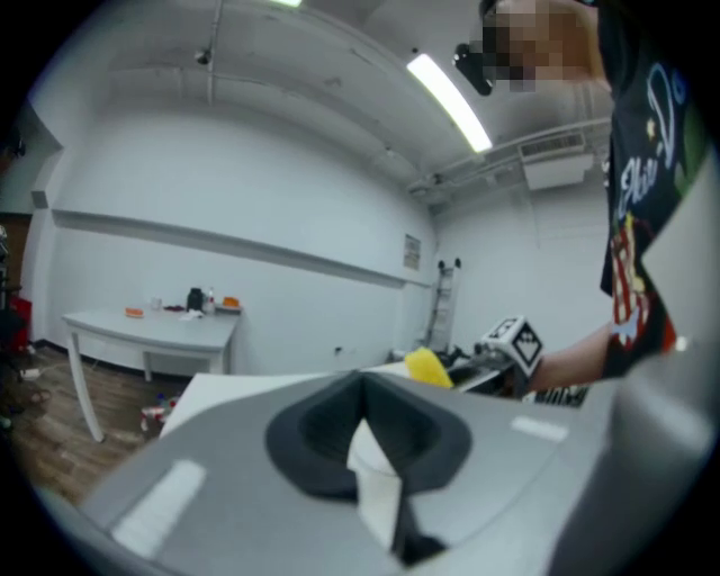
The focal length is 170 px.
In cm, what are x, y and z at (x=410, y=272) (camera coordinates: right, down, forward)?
(82.4, -25.5, 284.6)

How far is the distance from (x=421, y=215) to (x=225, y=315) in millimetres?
3421

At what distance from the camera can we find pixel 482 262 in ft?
8.319

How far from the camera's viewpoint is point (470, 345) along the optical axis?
2467 mm

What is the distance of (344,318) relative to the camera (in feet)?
7.319

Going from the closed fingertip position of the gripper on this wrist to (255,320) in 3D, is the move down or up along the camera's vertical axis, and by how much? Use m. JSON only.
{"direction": "down", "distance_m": 0.290}

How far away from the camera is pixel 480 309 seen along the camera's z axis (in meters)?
2.448

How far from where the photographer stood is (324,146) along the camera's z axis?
185.5 centimetres

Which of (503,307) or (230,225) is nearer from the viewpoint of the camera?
(230,225)

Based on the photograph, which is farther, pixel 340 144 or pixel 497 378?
pixel 340 144

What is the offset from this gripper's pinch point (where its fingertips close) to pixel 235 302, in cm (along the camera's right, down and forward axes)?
(-124.4, 8.8, 132.6)

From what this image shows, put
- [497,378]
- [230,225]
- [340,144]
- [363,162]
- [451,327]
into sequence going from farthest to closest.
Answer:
[451,327] → [363,162] → [340,144] → [230,225] → [497,378]

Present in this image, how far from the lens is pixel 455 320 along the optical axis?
9.090 feet

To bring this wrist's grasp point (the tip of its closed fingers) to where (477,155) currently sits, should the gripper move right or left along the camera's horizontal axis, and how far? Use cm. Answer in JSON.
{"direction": "right", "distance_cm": 150.2}

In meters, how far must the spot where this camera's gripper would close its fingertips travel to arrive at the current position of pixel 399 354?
2.297

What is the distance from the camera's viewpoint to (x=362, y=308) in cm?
240.1

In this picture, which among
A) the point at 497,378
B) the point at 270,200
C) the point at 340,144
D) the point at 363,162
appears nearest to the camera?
the point at 497,378

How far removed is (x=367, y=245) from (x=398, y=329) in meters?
1.459

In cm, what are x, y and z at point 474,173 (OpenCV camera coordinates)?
(174.0, -177.1, 205.9)

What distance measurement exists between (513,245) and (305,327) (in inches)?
129.34

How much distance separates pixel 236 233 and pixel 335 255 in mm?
1114

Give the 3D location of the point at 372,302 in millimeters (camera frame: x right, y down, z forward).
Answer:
(162, 215, 2503)

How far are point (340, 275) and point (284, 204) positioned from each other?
1085 mm

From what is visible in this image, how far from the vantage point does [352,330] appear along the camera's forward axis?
7.552 ft

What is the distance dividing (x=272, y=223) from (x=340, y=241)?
32.17 inches

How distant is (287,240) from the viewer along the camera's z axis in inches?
66.60

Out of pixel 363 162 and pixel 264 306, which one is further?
pixel 363 162
